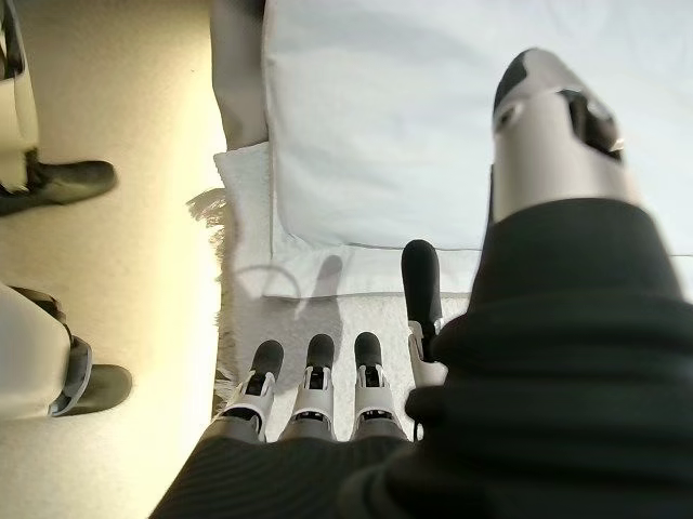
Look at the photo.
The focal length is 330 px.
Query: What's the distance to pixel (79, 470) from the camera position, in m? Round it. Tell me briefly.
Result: 0.40m or so.
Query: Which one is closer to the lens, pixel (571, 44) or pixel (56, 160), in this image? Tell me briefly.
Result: Looks like pixel (571, 44).
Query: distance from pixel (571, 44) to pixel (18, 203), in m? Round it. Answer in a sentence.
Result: That's roughly 0.66m.
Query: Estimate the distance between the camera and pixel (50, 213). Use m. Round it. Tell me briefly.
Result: Somewhere near 0.46m.
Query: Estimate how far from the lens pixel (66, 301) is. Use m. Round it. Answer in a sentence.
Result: The camera is 0.43m from pixel (66, 301).
